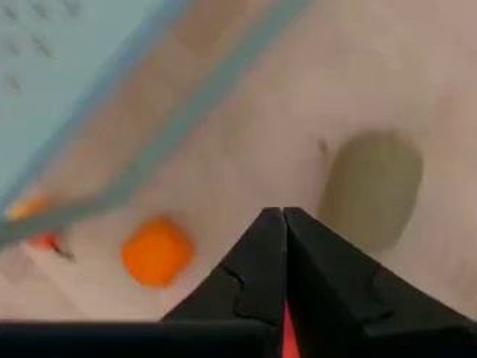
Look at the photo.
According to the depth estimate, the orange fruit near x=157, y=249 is 28.6 centimeters from the camera.
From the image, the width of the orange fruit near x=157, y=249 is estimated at 4.1 centimeters.
